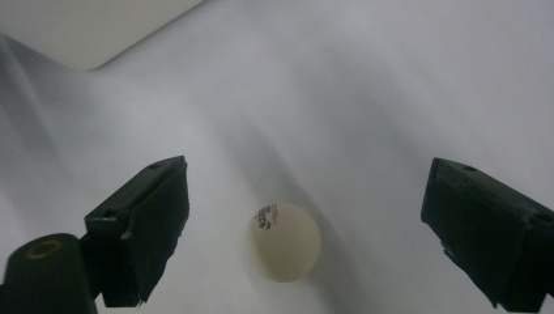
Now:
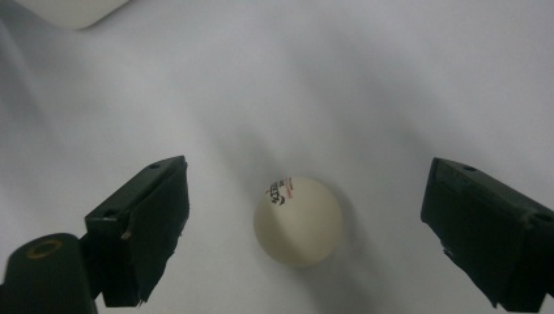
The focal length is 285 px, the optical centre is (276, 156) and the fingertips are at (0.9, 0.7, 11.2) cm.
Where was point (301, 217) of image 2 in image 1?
[284, 239]
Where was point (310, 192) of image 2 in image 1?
[292, 218]
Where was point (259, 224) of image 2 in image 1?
[248, 244]
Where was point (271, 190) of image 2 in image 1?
[259, 215]
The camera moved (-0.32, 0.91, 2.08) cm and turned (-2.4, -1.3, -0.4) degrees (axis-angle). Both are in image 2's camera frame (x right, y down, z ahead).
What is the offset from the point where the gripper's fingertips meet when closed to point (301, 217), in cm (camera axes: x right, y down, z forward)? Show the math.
Same point in image 1: (284, 239)
Lens distortion: small
Without the rotation = (284, 239) rotated by (2.4, 1.3, 0.4) degrees = (290, 226)
Parallax in x = 290 - 301 = -11 px
Pixels from centre = 290 - 276 = 14 px
Depth = (focal length × move right - pixels from centre × move ahead) / parallax = (285 × (-0.32) - 14 × 2.08) / (-11) = (-91.2 - 29.12) / (-11) = -120.32 / (-11) = 10.9 cm
Right of the camera = (x - centre x) × depth / focal length = (301 - 276) × 10.9 / 285 = 1.0 cm
Down from the camera = (y - centre y) × depth / focal length = (217 - 156) × 10.9 / 285 = 2.3 cm
From the fingertips = (right, down, depth) - fingertips = (1.0, 2.3, 10.9) - (0.9, 0.7, 11.2) = (0.1, 1.6, -0.3) cm
Between the fingers? maybe
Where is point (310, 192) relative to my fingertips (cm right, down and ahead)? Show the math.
Same point in image 1: (292, 218)
Lens distortion: small
Without the rotation = (292, 218) rotated by (2.4, 1.3, 0.4) degrees = (298, 206)
Parallax in y = 206 - 192 = 14 px
Pixels from centre = 206 - 156 = 50 px
Depth = (focal length × move down - pixels from centre × move ahead) / parallax = (285 × 0.91 - 50 × 2.08) / 14 = (259.35 - 104) / 14 = 155.35 / 14 = 11.1 cm
Right of the camera = (x - centre x) × depth / focal length = (310 - 276) × 11.1 / 285 = 1.3 cm
Down from the camera = (y - centre y) × depth / focal length = (192 - 156) × 11.1 / 285 = 1.4 cm
From the fingertips = (right, down, depth) - fingertips = (1.3, 1.4, 11.1) - (0.9, 0.7, 11.2) = (0.4, 0.7, -0.1) cm
Between the fingers? yes
